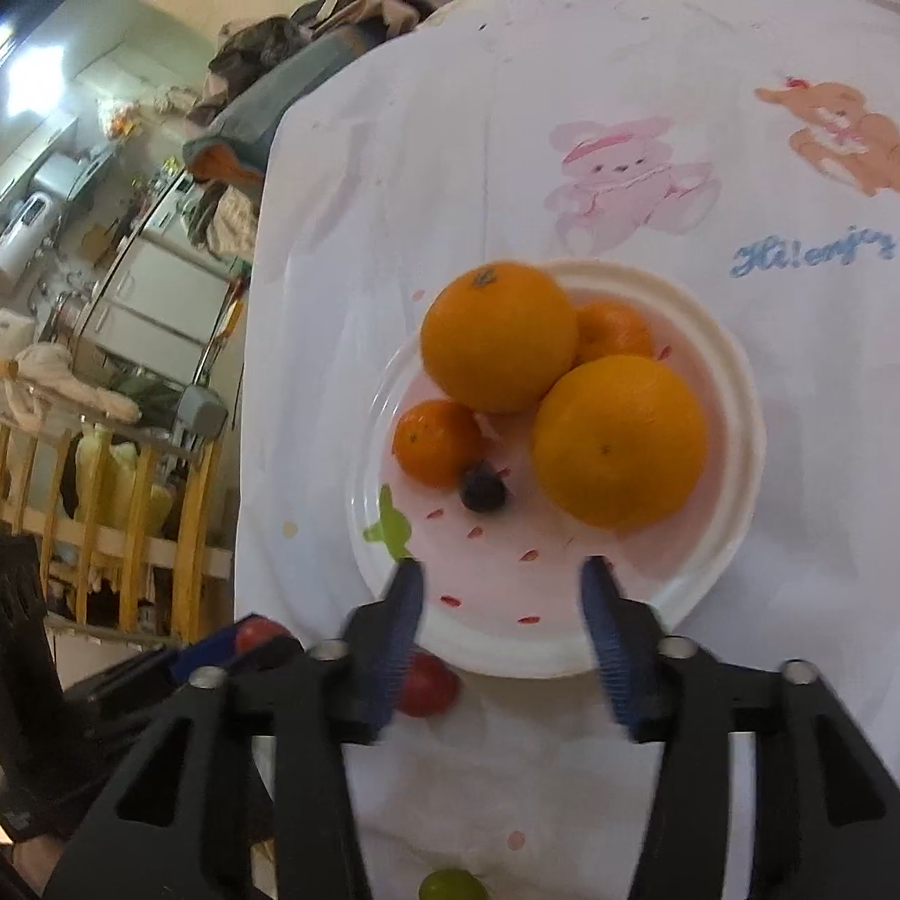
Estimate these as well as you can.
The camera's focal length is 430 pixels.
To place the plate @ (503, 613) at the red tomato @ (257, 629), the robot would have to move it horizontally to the left in the image.
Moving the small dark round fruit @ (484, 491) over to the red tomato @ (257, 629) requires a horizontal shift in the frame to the left.
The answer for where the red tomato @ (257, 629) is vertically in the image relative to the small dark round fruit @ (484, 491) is down.
